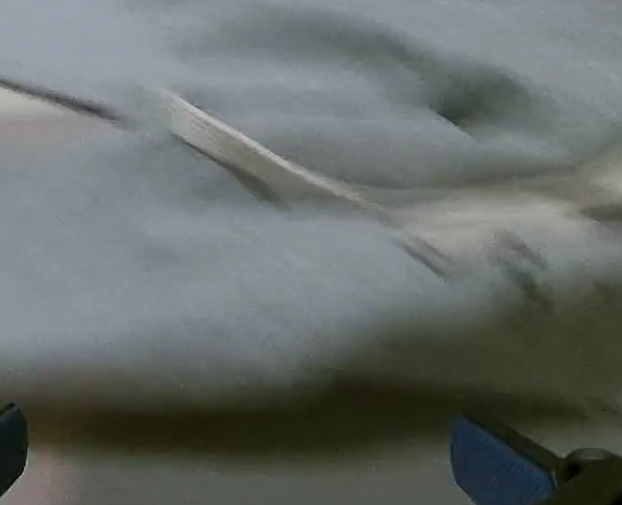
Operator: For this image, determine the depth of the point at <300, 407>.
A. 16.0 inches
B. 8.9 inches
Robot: B
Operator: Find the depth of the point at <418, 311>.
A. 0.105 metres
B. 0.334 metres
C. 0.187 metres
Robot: C
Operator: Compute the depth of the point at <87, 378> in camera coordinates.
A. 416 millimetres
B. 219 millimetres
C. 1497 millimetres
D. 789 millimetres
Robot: B
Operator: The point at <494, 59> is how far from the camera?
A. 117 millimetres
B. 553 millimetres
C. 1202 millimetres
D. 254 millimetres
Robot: D
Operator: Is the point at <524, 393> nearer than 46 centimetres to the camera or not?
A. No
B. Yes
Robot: B
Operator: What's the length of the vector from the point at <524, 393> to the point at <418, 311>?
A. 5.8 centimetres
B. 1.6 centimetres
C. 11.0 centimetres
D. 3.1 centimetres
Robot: A
